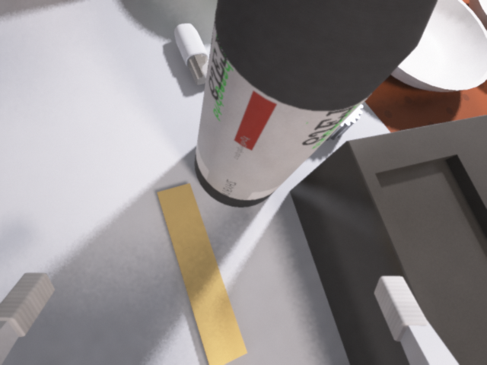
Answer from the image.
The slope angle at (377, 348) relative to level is 90 deg.
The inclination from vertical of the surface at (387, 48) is 22 deg.
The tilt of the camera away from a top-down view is 24 deg.
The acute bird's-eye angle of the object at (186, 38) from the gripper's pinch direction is 66 deg.
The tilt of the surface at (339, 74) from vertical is 0 deg.
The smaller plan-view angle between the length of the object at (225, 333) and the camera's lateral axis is 69 deg.
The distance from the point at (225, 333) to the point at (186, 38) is 16.7 cm.
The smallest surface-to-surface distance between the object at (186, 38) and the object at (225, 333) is 6.5 cm.
